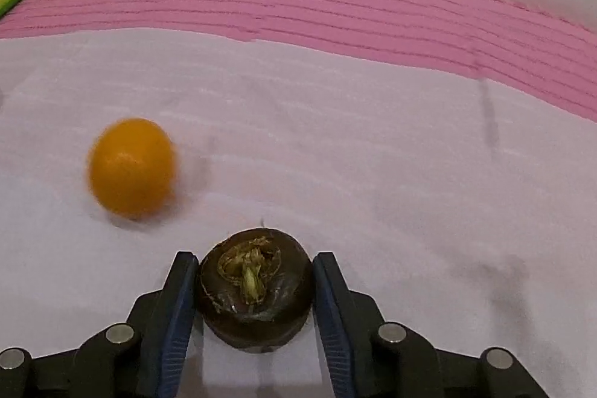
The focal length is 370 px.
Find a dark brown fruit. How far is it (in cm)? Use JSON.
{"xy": [254, 285], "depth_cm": 10.1}
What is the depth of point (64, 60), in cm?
23.1
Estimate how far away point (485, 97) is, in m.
0.179
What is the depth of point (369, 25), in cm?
23.1
